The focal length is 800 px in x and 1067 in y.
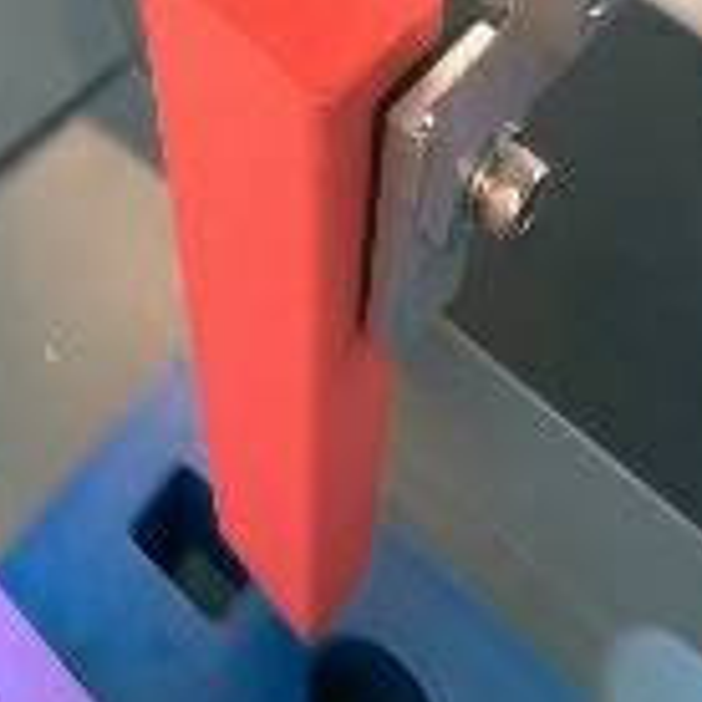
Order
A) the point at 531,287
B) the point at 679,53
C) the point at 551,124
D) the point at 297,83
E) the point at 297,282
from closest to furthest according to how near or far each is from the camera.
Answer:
the point at 297,83 < the point at 297,282 < the point at 679,53 < the point at 551,124 < the point at 531,287

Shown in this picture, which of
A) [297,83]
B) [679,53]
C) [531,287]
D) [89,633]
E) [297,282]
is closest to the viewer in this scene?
[297,83]

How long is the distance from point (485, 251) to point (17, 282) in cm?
22.2

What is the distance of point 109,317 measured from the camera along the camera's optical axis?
0.369 metres

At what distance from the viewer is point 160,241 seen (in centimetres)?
39.4

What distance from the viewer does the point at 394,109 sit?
0.110 metres

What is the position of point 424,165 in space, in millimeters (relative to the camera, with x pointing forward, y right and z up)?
(108, 10, 19)

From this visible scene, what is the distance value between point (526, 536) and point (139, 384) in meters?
0.174

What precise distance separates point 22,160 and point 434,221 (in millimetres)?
361

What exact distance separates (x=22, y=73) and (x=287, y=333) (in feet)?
1.139

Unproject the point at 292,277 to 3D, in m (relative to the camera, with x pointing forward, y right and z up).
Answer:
(0.125, -0.009, 0.009)

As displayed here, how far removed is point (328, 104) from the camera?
10.1 centimetres

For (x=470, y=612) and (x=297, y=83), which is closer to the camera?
(x=297, y=83)

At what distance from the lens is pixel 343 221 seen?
0.391 ft

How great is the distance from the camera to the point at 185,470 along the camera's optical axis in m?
0.280

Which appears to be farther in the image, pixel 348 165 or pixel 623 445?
pixel 623 445

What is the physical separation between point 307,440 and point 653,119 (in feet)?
0.635

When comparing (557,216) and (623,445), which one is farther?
(623,445)

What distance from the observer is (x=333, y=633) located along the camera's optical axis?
25.3 centimetres

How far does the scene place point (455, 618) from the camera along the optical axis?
26.0 cm

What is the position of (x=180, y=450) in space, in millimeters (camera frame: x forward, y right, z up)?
(281, -61, -27)

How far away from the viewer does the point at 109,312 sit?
0.371 meters

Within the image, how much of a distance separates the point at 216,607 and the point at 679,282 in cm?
19.7
